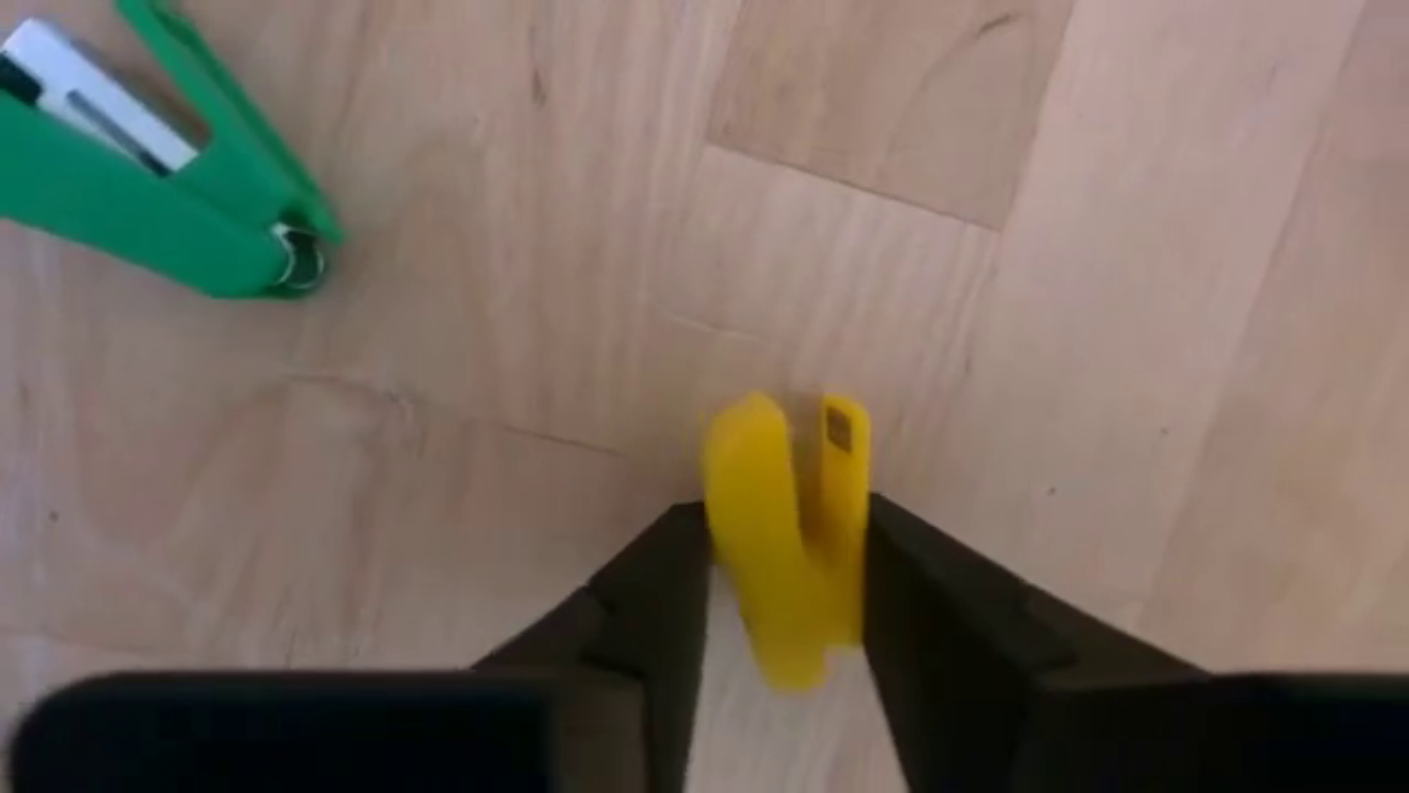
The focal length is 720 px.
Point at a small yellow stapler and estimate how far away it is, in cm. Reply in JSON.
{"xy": [782, 536], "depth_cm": 9.3}
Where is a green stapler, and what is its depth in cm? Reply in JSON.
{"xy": [157, 181], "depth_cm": 7.7}
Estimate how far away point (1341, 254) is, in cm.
11.9
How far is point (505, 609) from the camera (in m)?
0.107
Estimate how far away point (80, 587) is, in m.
0.097
